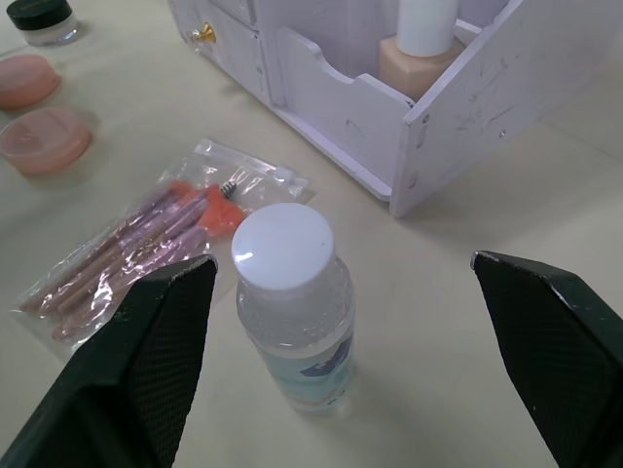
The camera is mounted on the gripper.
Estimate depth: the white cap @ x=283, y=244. Approximately 8.0 cm.
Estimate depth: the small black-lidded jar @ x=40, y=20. Approximately 34.6 cm.
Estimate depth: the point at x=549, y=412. Approximately 7.1 cm.
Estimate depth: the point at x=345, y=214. Approximately 21.1 cm.
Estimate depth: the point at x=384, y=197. Approximately 20.1 cm.
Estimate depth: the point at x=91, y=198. Approximately 23.2 cm.
